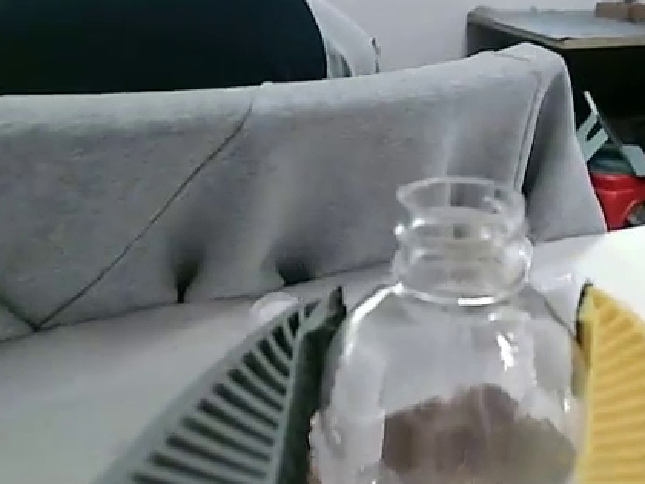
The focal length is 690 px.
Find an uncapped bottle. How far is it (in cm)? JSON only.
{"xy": [452, 409], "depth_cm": 10.0}
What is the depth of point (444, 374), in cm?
10.2
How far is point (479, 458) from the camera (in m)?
0.100
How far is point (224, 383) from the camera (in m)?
0.093
